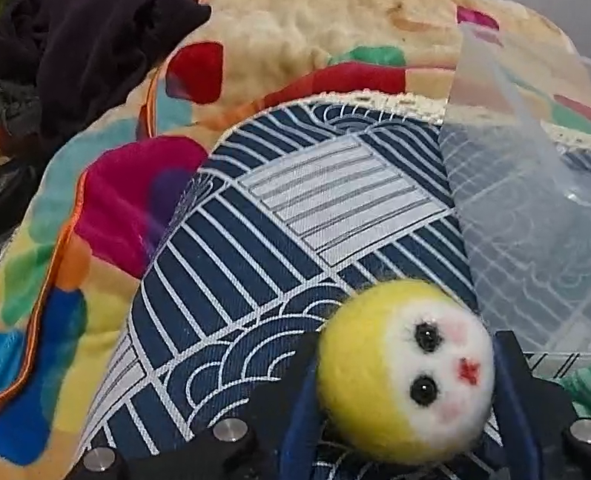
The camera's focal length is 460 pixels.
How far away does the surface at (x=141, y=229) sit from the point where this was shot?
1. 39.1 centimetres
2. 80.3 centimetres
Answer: 1.
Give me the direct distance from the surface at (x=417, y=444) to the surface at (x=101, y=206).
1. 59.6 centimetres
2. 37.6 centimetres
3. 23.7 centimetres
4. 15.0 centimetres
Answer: 2.
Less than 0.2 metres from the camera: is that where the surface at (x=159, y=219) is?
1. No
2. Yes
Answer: 1.
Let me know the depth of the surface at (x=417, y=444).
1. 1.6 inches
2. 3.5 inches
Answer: 2.
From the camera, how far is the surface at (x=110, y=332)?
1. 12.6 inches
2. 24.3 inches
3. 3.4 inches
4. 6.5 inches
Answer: 1.
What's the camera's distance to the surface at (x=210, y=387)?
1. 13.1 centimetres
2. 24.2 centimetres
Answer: 1.
